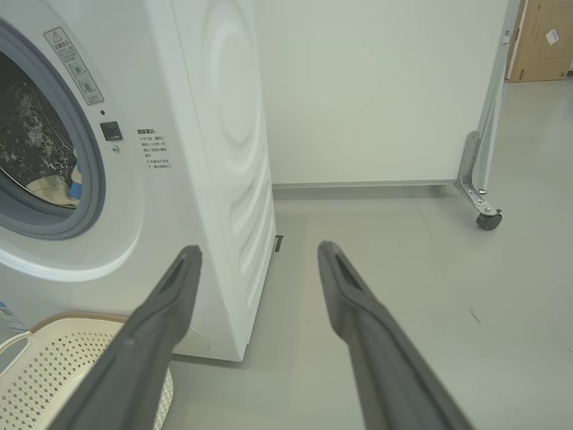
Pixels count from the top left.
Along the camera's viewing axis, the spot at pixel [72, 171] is 52.0 centimetres out.
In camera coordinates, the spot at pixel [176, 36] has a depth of 28.1 centimetres.
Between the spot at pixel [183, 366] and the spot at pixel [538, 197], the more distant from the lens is the spot at pixel [538, 197].
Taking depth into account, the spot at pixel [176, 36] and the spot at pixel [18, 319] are 68.5 centimetres apart.
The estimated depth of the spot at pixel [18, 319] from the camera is 57.6 centimetres.
